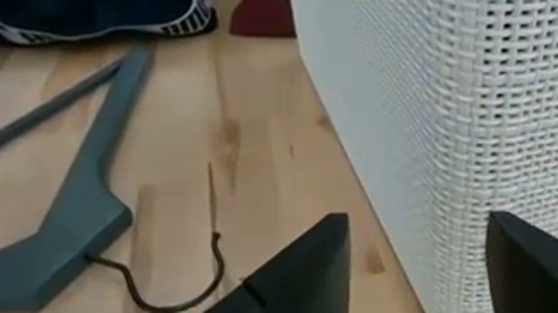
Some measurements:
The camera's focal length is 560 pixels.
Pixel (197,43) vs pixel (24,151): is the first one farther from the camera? Yes
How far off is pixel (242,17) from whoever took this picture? Approx. 21.8 inches
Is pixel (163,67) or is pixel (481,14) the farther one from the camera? Pixel (163,67)
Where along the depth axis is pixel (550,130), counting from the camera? Approx. 6.8 inches
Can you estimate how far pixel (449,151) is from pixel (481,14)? Approx. 2.0 inches
